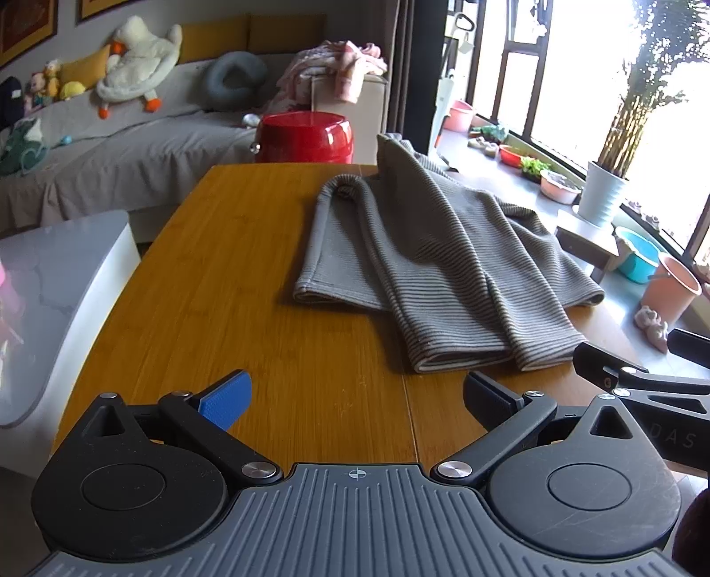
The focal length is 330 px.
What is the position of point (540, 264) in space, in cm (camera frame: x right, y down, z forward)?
(21.2, -3.3, 33.8)

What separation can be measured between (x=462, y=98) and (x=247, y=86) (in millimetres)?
3367

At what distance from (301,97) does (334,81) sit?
0.134m

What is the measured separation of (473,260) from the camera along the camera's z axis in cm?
28.4

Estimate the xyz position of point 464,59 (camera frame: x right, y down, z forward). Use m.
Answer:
(1.362, -2.933, 3.242)

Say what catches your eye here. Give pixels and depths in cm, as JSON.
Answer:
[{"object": "red bucket", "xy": [306, 138], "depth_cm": 69.5}, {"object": "wooden table", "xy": [231, 284], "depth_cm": 29.9}, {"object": "grey sofa", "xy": [111, 147], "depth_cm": 96.2}, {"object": "grey striped knit garment", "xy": [439, 258], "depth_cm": 31.2}]

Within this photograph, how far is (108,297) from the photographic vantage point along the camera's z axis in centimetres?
52.0

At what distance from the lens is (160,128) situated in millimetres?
1080

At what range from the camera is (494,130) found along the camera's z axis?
287.3 centimetres

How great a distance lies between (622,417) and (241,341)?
24.7 centimetres

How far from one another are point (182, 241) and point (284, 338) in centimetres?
20.1

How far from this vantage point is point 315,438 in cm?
19.5

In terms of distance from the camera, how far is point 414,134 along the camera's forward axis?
4.935 ft

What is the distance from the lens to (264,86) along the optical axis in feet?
4.176

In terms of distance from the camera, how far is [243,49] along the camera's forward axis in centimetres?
127.7

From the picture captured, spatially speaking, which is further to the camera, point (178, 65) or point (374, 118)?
point (178, 65)

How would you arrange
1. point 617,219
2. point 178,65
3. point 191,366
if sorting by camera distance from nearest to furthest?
point 191,366 < point 178,65 < point 617,219
